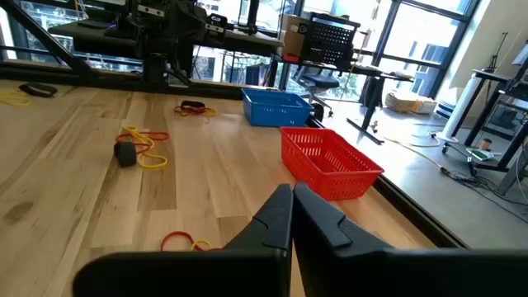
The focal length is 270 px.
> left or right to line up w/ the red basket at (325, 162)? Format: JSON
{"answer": "right"}
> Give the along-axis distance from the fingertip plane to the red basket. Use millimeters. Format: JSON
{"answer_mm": 365}
